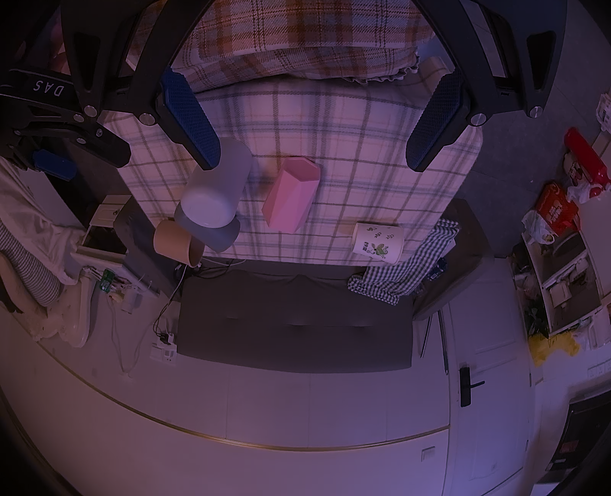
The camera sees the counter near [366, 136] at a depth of 27.1 cm.
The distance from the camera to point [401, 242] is 37.8 cm.
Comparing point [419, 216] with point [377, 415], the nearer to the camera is point [419, 216].
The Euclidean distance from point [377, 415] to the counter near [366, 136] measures 123.2 cm.
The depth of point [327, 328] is 101.9 cm.
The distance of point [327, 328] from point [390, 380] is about 46.6 cm.
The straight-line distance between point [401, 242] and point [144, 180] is 46.7 cm.
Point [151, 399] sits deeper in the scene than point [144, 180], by 44.2 cm.
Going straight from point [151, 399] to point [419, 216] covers 143.7 cm.
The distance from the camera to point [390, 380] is 100.1 cm.
